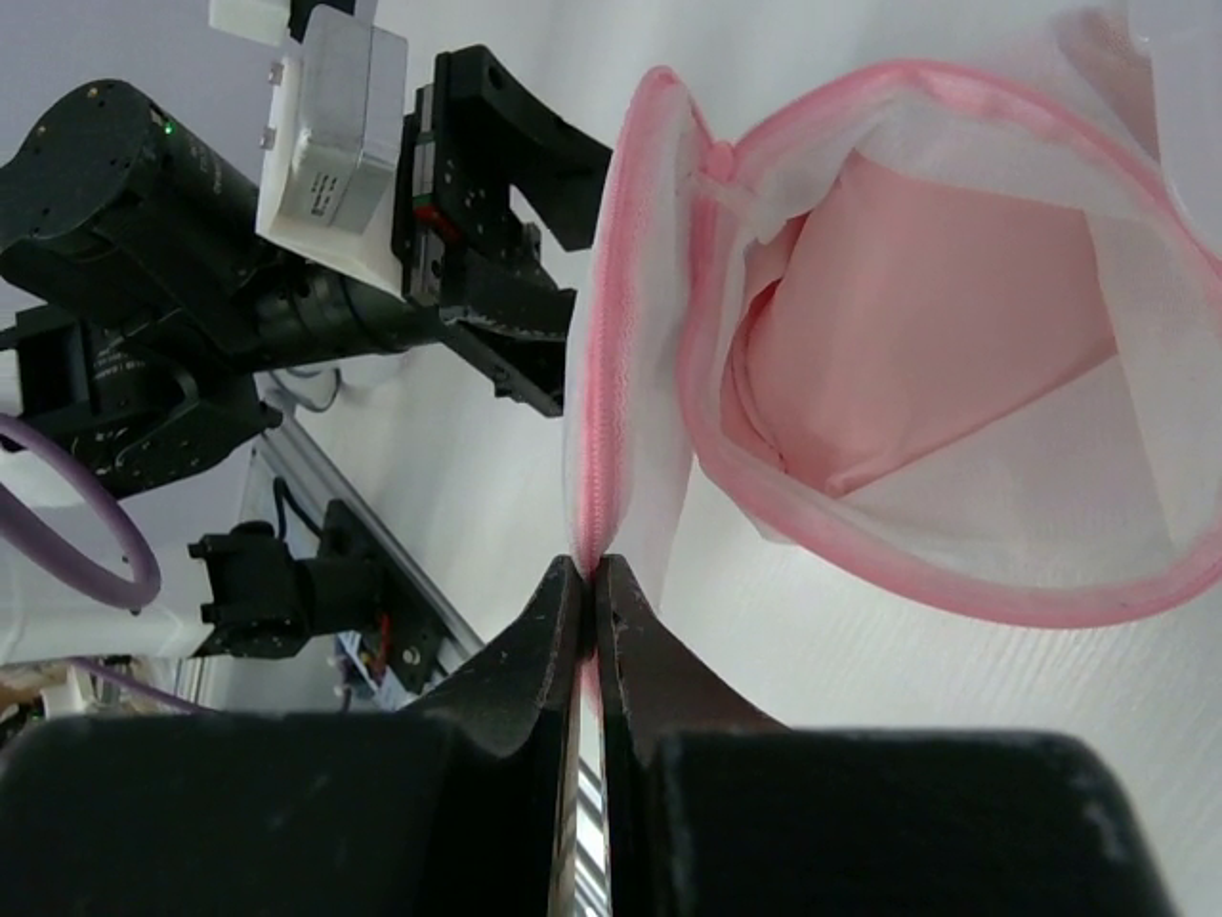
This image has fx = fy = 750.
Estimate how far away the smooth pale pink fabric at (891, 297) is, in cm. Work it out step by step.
Real size ≈ 10.2 cm
Edge pixels: (836, 184), (960, 436)
Size in the image = √((960 - 836)² + (436 - 184)²) = 281 px
Depth = focal length × real size / size in the image = 750 × 10.2 / 281 = 27.2 cm
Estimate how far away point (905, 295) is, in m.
0.265
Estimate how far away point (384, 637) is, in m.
0.598
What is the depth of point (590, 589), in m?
0.124
